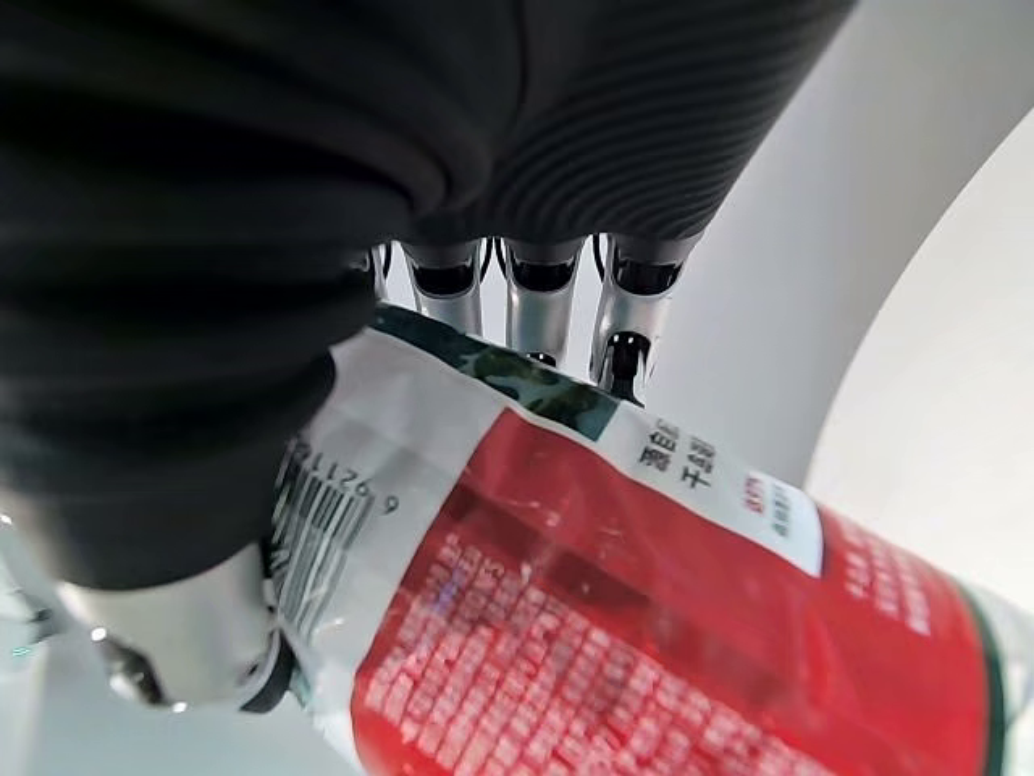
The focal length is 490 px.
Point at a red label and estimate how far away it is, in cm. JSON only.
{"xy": [647, 647], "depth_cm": 6.6}
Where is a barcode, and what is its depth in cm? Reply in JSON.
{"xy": [322, 510], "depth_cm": 7.4}
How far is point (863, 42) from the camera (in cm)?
51.5
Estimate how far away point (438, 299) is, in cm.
12.1
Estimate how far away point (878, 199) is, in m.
0.58
